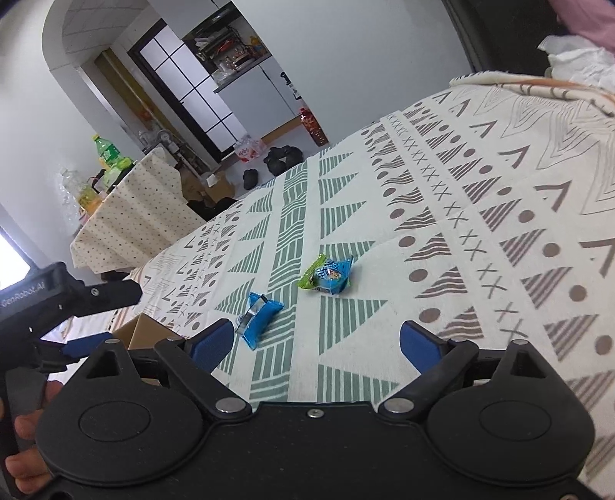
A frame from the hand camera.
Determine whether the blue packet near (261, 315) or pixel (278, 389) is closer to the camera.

pixel (278, 389)

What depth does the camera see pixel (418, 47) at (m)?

about 1.086 meters

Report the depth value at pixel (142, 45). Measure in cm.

about 212.7 centimeters

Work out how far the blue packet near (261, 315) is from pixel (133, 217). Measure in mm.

about 804 millimeters

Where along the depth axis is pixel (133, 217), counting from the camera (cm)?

about 84.0 centimeters

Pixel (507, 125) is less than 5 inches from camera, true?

nope

